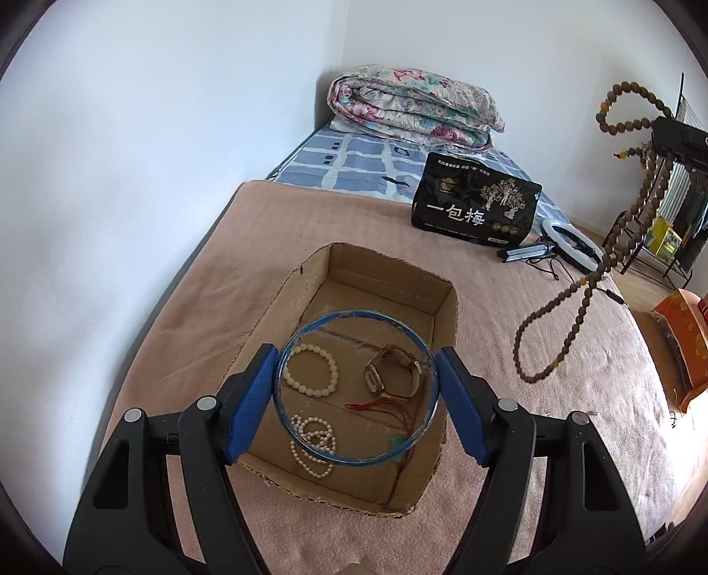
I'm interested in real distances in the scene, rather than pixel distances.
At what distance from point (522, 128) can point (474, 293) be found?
154.9 centimetres

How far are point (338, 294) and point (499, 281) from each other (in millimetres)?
283

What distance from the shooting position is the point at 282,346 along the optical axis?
0.919ft

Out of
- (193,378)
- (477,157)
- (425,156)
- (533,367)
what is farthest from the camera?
(477,157)

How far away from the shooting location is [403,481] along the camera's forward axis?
18.5 cm

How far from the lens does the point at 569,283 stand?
463mm

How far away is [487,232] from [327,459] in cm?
49.7

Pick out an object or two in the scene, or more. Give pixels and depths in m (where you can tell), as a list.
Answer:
- folded floral quilt (411, 106): 0.923 m
- red cord (360, 406)
- pearl strand (319, 442)
- ring light (571, 241)
- clothes rack (674, 193)
- white bead bracelet (309, 347)

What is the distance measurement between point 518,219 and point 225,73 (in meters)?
0.591

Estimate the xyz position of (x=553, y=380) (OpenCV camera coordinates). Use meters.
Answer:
(0.280, 0.143, 0.290)

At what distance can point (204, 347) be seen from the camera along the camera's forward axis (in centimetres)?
26.9

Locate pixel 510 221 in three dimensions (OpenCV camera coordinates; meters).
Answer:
(0.297, -0.111, 0.455)

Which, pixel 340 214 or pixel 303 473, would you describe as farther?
pixel 340 214

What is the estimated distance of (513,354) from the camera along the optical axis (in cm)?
31.6

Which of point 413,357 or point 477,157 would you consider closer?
point 413,357

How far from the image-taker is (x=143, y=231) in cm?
26.0

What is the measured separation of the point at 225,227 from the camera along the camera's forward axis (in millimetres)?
423

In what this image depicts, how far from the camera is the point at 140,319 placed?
0.272 metres
